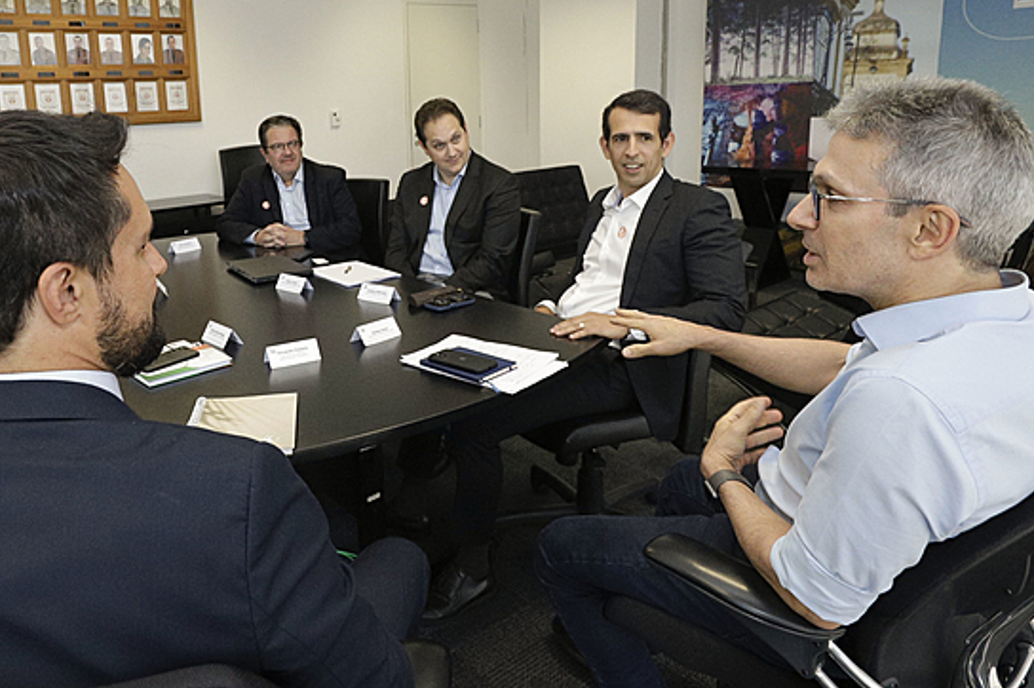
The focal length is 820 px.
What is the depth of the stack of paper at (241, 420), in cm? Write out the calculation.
Edges: (186, 424), (297, 424)
Physical span across the view ≈ 23.4 cm
Apparent span = 297 − 186 = 111 px
Depth = focal length × physical span / apparent span = 820 × 23.4 / 111 = 172.9 cm
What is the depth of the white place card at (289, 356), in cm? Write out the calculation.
Edges: (263, 359), (320, 349)
Physical span across the view ≈ 14.9 cm
Apparent span = √((320 − 263)² + (359 − 349)²) = 58 px
Depth = focal length × physical span / apparent span = 820 × 14.9 / 58 = 210.7 cm
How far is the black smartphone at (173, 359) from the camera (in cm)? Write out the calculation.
Edges: (140, 371), (198, 350)
Physical span across the view ≈ 15.6 cm
Apparent span = √((198 − 140)² + (371 − 350)²) = 62 px
Depth = focal length × physical span / apparent span = 820 × 15.6 / 62 = 206.3 cm
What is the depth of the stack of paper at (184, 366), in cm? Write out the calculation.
Edges: (135, 380), (227, 353)
Physical span across the view ≈ 23.7 cm
Apparent span = √((227 − 135)² + (380 − 353)²) = 96 px
Depth = focal length × physical span / apparent span = 820 × 23.7 / 96 = 202.4 cm
